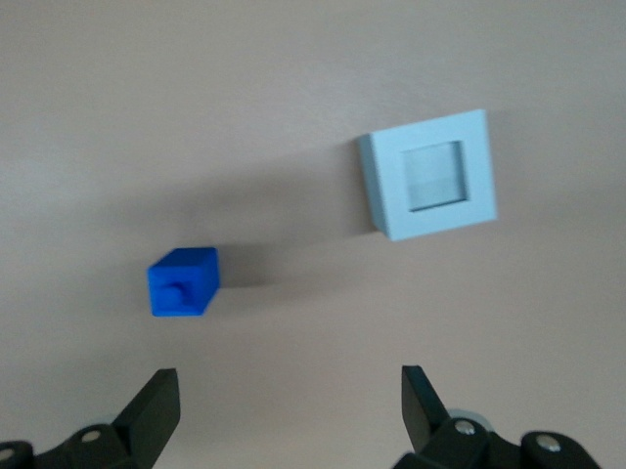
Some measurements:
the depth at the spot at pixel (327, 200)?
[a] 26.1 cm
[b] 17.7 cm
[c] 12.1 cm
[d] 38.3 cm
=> d
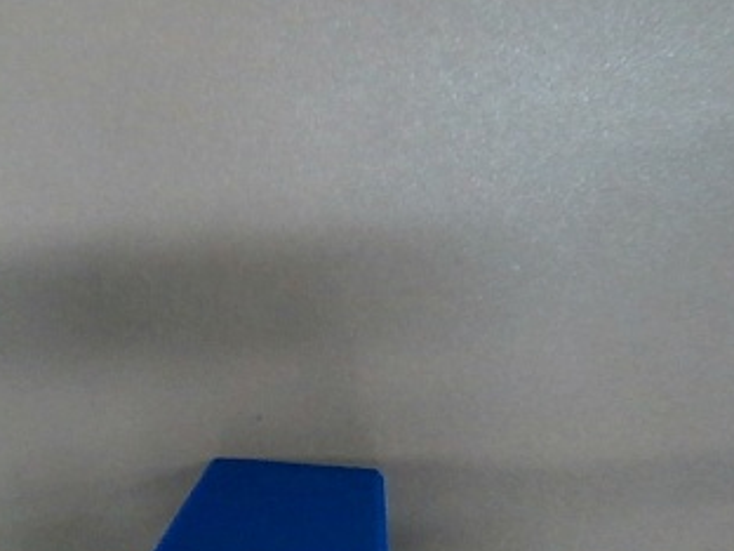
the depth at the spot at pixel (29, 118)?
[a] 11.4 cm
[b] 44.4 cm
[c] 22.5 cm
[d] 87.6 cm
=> c
